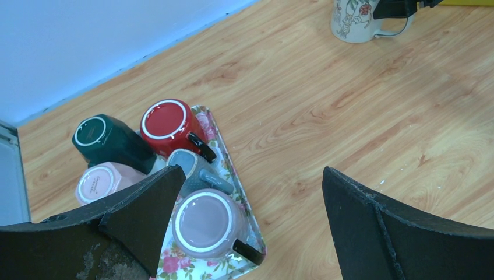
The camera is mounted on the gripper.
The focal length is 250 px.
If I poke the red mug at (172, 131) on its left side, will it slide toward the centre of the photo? yes
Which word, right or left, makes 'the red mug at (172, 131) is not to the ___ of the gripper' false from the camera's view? left
